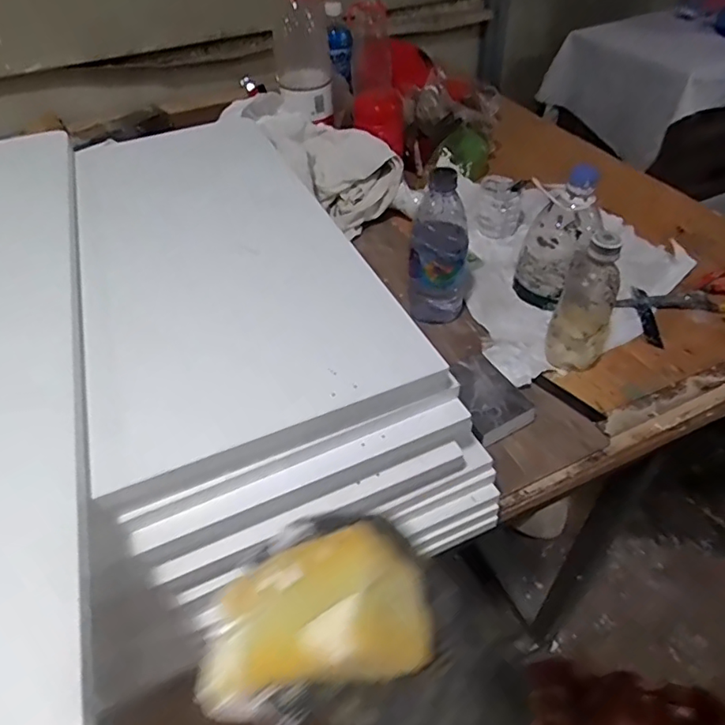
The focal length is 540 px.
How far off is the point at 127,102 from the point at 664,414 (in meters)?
1.209

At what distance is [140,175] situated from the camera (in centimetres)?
62.8

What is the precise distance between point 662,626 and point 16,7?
1.819m

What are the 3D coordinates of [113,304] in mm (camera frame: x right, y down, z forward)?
(-223, -52, 483)

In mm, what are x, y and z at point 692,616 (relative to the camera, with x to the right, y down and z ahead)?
(724, 557, 1185)

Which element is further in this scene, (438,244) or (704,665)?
(704,665)

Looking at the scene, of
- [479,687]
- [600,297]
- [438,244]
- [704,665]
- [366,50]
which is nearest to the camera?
[479,687]

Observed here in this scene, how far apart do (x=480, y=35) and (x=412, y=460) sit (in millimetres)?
1532

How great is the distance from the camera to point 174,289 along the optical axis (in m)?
0.507

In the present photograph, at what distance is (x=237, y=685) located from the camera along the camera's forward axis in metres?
0.217

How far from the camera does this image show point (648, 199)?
87.1 cm

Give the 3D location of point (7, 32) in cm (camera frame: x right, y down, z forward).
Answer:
(-68.4, -63.5, 104.0)

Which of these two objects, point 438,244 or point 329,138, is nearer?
point 438,244

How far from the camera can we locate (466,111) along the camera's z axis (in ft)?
3.450

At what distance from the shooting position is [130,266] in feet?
1.690

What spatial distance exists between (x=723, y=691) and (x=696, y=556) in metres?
0.269

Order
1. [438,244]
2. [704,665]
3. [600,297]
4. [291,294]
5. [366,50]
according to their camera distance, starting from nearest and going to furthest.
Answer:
1. [291,294]
2. [600,297]
3. [438,244]
4. [366,50]
5. [704,665]

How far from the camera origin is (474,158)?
975mm

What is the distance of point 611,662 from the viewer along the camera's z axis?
3.719ft

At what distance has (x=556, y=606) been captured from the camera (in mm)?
1203

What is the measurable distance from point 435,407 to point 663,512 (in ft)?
3.837

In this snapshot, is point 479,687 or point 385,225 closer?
point 479,687

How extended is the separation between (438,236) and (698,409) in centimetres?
33.7
